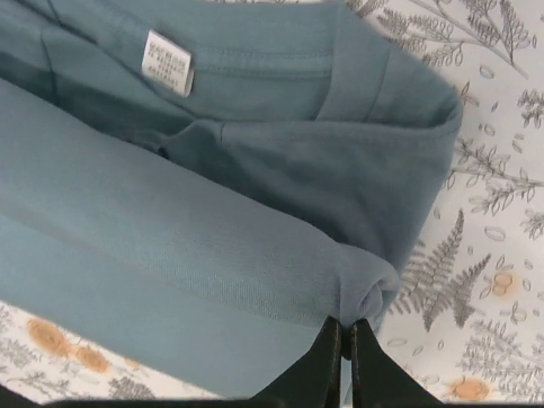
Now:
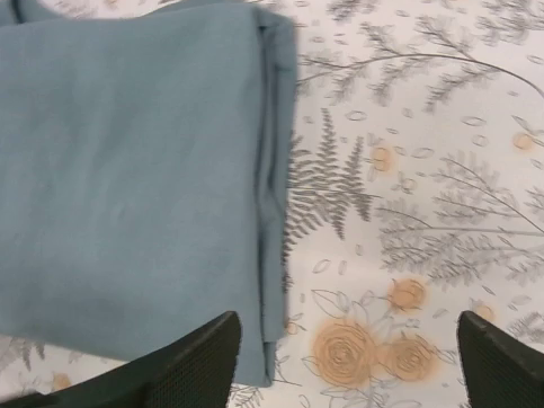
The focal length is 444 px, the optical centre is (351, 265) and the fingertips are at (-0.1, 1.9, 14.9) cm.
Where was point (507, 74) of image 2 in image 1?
out of view
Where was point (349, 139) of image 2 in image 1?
[476, 252]
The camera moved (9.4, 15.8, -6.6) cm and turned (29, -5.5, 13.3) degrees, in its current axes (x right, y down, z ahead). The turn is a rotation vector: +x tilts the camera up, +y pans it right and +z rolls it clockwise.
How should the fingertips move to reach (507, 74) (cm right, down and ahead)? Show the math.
Match in image 1: out of view, so can't triangulate
Depth by eye ≈ 23.4 cm
Right of the camera = (x − centre x) × depth ÷ focal length = (507 − 351) × 23.4 ÷ 444 = 8.2 cm
Down from the camera = (y − centre y) × depth ÷ focal length = (74 − 265) × 23.4 ÷ 444 = -10.1 cm
From the fingertips = (right, down, depth) − fingertips = (8.2, -10.1, 23.4) − (-0.1, 1.9, 14.9) = (8.3, -12.0, 8.5) cm
Would closing now pinch that exact spot? no
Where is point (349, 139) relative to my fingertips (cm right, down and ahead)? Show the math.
Match in image 1: (476, 252)
Lens distortion: small
Corrected for the turn = (476, 252) rotated by (-29, 5.5, -13.3) degrees = (562, 455)
Shift in y = 455 − 139 = 316 px
Pixels from centre = 455 − 265 = 190 px
Depth = (focal length × move down − pixels from centre × move ahead) ÷ shift = (444 × 15.8 − 190 × (-6.6)) ÷ 316 = (7015.2 − (-1254)) ÷ 316 = 8269.2 ÷ 316 = 26.2 cm
Right of the camera = (x − centre x) × depth ÷ focal length = (349 − 351) × 26.2 ÷ 444 = -0.1 cm
Down from the camera = (y − centre y) × depth ÷ focal length = (139 − 265) × 26.2 ÷ 444 = -7.4 cm
From the fingertips = (right, down, depth) − fingertips = (-0.1, -7.4, 26.2) − (-0.1, 1.9, 14.9) = (0.0, -9.3, 11.3) cm
Would closing now pinch that exact spot? no
